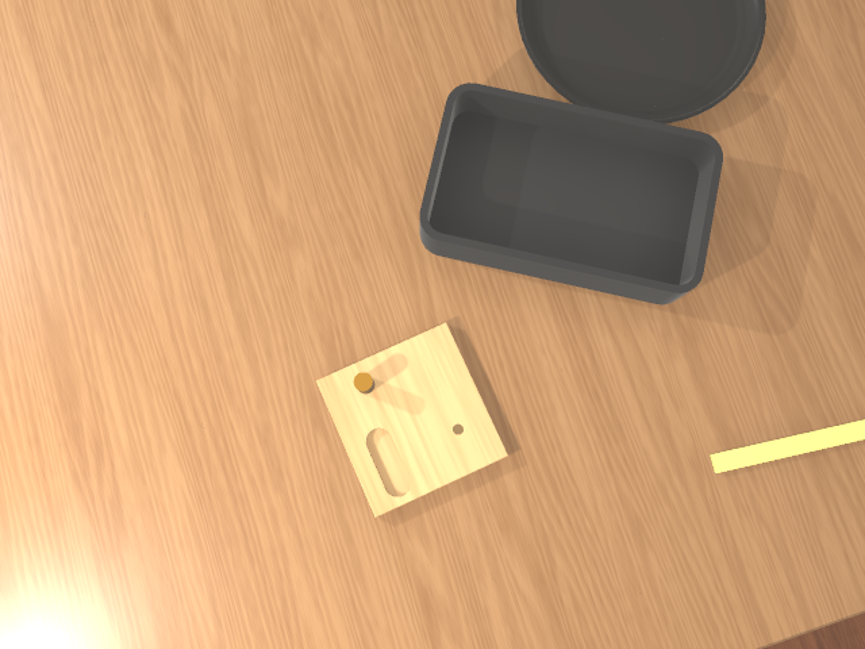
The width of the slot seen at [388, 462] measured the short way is 1.7 centimeters.
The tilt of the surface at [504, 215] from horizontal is 0 deg.
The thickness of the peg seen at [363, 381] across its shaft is 1.2 centimeters.
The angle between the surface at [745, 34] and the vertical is 67 deg.
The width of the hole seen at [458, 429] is 0.7 centimeters.
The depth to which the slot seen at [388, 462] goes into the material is 0.5 centimeters.
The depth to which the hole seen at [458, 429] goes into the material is 0.6 centimeters.
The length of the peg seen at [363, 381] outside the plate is 2.1 centimeters.
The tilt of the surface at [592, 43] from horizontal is 0 deg.
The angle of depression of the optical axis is 80 deg.
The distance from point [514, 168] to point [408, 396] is 17.5 centimeters.
